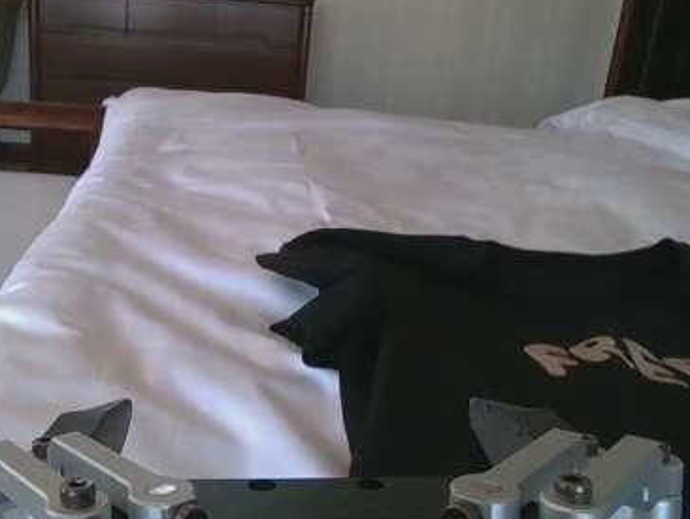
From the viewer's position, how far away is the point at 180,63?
298.9cm

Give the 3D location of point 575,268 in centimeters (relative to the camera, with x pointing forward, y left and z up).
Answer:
(67.2, -19.9, -0.8)

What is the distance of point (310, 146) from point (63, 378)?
768mm

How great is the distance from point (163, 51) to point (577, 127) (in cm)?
177.6

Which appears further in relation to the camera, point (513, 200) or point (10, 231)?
point (10, 231)

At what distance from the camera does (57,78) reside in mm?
2920

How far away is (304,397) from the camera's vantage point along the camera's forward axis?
44.2cm

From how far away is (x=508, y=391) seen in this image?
49.2 centimetres

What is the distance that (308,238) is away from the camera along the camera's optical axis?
0.645 metres

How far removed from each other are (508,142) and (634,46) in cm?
262.1

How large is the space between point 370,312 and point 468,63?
3.419m

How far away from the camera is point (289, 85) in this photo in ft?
10.194

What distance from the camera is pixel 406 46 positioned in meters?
3.611

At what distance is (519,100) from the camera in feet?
12.462

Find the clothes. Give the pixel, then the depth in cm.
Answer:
(598, 404), 48.4 cm

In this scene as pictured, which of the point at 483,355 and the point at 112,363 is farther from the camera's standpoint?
the point at 483,355

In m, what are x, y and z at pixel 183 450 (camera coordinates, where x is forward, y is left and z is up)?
(0.380, 0.084, -0.099)

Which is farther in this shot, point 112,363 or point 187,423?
point 112,363
